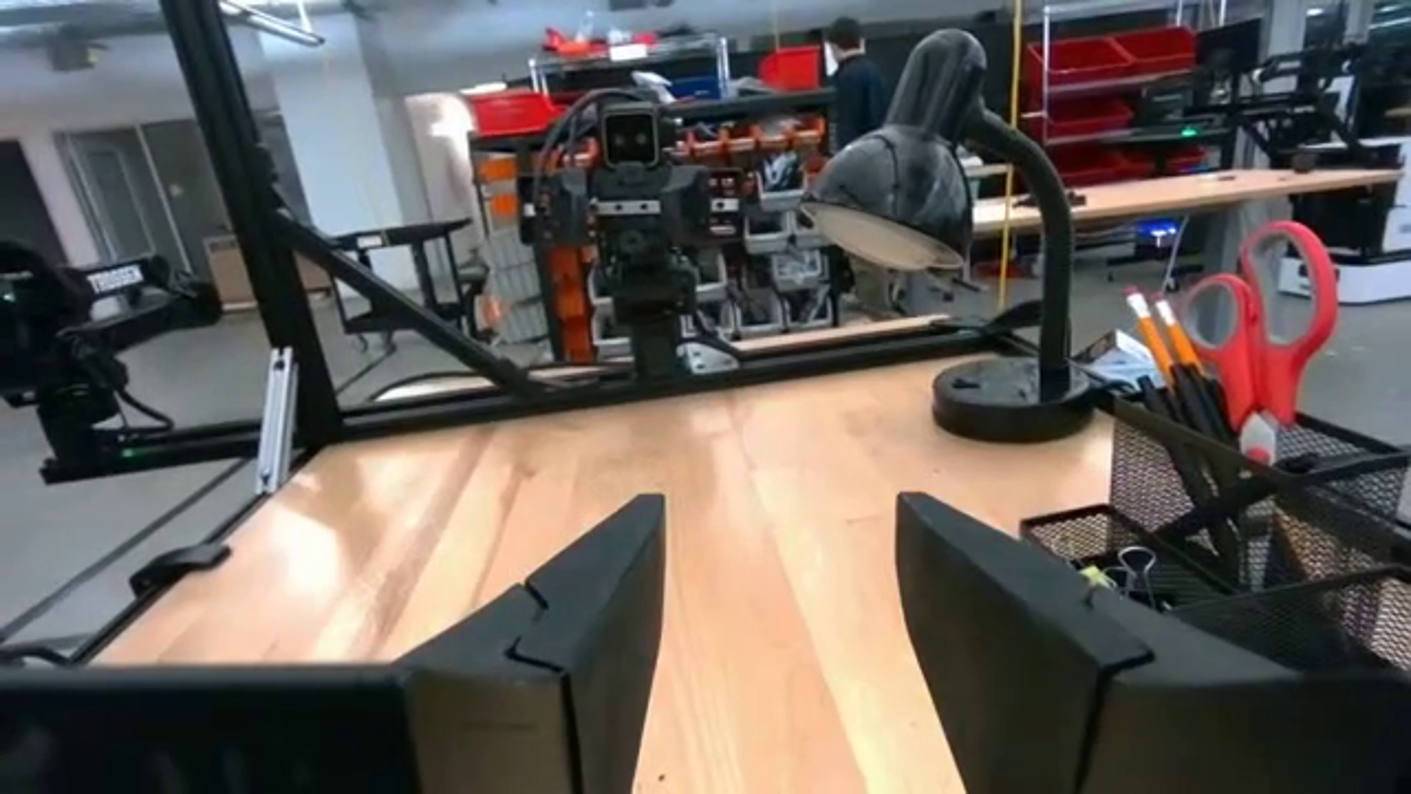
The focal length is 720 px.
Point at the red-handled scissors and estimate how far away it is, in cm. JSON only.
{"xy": [1262, 360], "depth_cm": 32.7}
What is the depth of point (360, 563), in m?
0.493
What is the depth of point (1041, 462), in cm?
51.9
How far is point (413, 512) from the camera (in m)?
0.564
